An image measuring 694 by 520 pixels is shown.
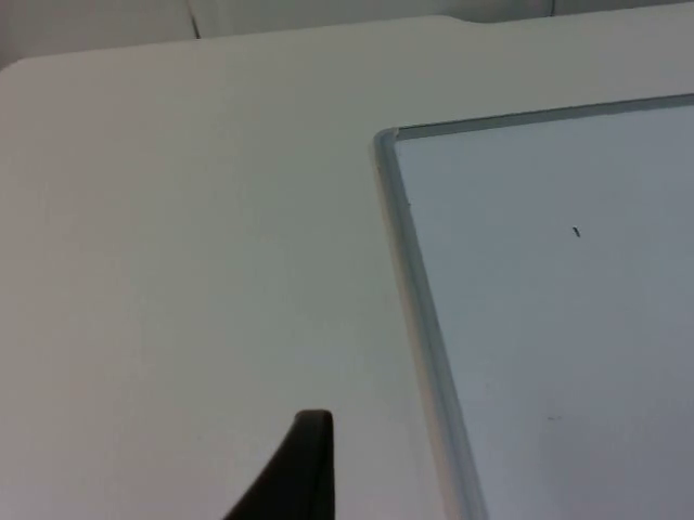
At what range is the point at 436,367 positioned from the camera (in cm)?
43.9

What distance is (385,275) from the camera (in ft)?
1.62

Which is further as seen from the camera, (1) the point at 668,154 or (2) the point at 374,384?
(1) the point at 668,154

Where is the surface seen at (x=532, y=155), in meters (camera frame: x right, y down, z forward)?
(0.155, -0.100, 0.571)

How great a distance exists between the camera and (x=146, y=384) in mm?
441

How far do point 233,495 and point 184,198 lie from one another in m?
0.26

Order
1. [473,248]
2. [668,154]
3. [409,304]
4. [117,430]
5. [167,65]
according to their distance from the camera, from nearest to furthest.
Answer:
[117,430] → [409,304] → [473,248] → [668,154] → [167,65]

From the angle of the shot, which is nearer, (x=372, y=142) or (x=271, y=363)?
(x=271, y=363)

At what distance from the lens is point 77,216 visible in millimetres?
547

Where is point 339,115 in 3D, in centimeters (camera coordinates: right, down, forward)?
(-1.1, -14.7, 62.3)

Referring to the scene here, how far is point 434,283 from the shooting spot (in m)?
0.48

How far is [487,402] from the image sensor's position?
16.56 inches

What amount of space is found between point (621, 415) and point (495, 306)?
108mm

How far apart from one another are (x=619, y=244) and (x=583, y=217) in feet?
0.12

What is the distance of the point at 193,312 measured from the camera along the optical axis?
47.9 centimetres

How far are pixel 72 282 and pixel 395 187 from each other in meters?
0.26

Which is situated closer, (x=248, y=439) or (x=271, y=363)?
(x=248, y=439)

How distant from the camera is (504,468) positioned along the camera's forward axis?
39.3cm

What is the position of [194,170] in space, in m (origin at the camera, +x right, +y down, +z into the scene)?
(-0.136, -0.088, 0.579)

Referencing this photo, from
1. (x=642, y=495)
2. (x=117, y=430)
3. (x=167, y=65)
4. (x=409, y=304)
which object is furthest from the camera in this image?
(x=167, y=65)

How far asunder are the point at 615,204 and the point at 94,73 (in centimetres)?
51.6

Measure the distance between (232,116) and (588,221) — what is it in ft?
1.09

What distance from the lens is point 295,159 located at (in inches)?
22.99
